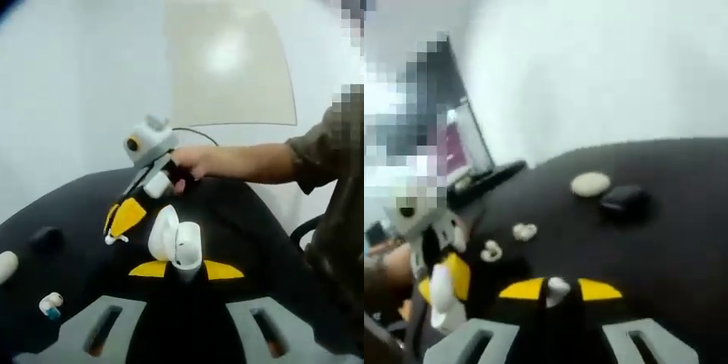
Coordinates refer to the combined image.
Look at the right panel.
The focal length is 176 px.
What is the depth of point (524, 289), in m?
0.088
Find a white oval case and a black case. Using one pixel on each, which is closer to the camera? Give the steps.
White oval case: at (589, 184), depth ≈ 25.0 cm
Black case: at (624, 199), depth ≈ 17.5 cm
Comparison: 17.5 < 25.0
Closer to the camera: black case
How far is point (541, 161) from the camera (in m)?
1.150
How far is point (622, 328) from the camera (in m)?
0.052
